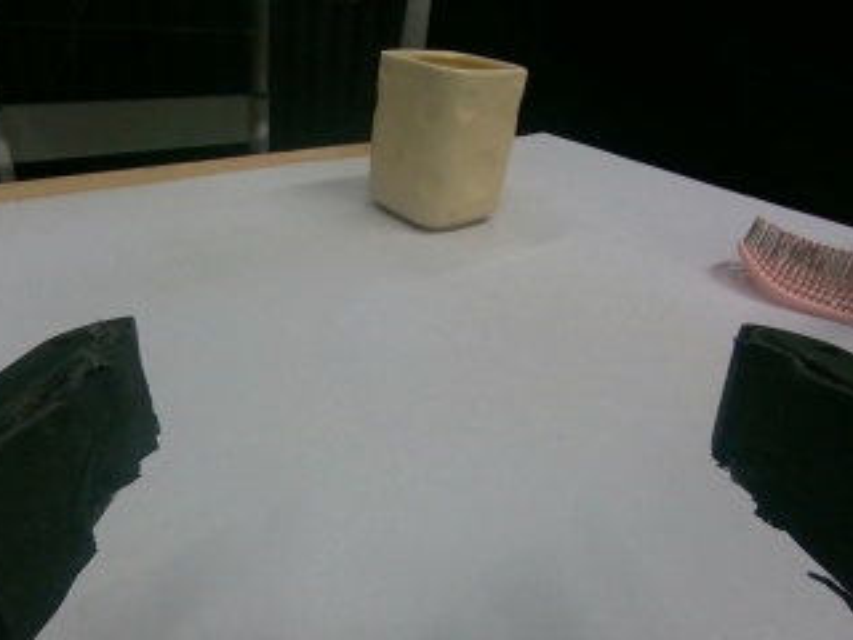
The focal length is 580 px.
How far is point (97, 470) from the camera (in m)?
0.076
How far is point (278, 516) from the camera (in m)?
0.188
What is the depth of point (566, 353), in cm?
29.5
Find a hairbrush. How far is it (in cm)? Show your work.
Pixel: (835, 278)
Endpoints: (828, 319), (846, 249)
Apparent size = sqrt((846 - 828)^2 + (319 - 249)^2) = 72 px
Actual size: about 4.6 cm
Depth = focal length * actual size / apparent size = 580 * 4.6 / 72 = 37.1 cm
